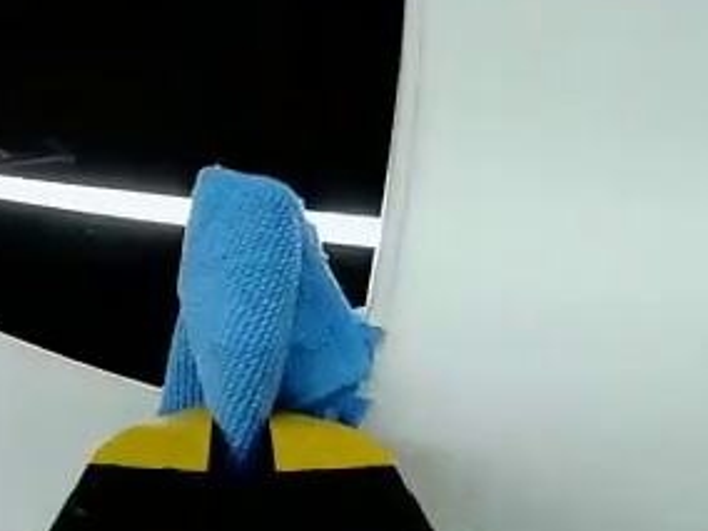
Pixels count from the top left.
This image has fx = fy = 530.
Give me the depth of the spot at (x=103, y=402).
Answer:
5.6 inches.
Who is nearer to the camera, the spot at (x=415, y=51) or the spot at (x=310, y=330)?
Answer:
The spot at (x=310, y=330).
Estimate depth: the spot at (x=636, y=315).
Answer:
5.4 inches.
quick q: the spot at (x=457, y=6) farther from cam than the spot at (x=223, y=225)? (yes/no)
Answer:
Yes.
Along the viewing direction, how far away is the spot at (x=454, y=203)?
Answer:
5.6 inches.
